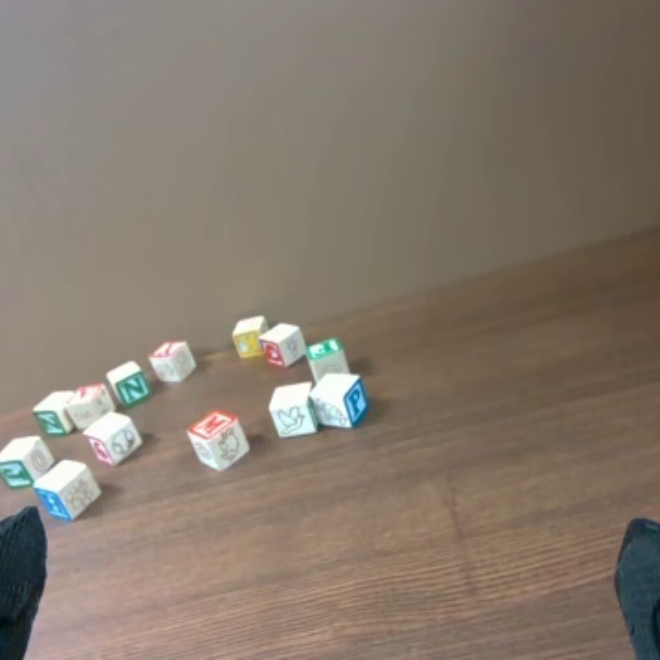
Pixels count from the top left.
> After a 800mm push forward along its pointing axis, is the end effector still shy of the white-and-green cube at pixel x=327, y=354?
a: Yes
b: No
b
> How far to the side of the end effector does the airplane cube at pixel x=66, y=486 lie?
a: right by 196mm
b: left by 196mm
b
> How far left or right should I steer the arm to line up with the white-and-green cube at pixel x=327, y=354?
Left by 7mm.
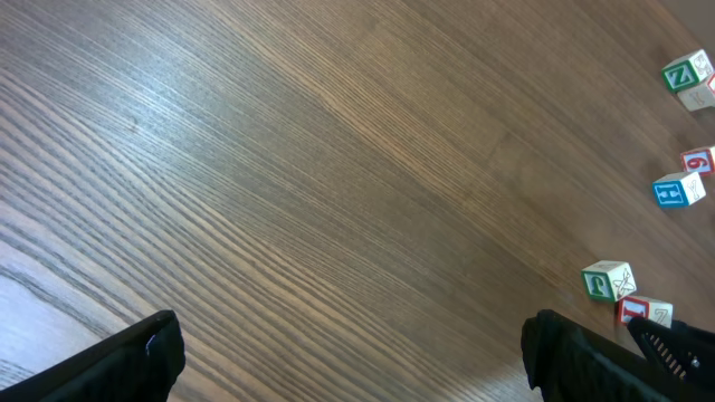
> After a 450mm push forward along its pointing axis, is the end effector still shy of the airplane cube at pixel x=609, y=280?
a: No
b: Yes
a
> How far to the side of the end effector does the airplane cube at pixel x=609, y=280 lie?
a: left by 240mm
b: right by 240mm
b
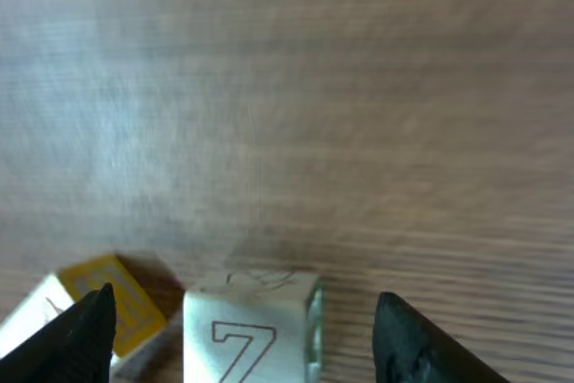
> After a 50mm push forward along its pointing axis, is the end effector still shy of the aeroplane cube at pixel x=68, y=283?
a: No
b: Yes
a
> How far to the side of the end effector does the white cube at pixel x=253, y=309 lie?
Right by 2mm.
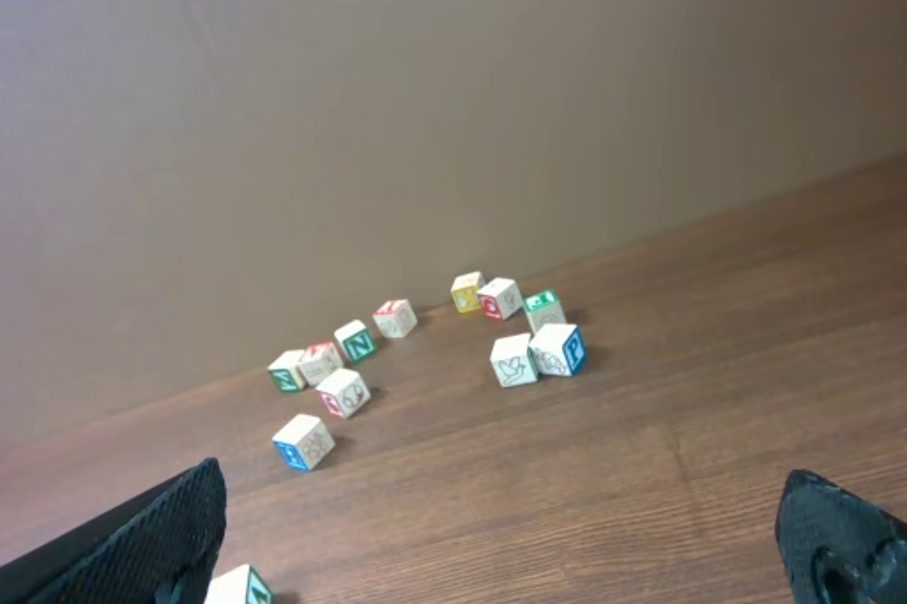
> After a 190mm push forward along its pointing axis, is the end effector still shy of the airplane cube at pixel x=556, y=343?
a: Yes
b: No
a
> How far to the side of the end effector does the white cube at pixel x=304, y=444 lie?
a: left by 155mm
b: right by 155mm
a
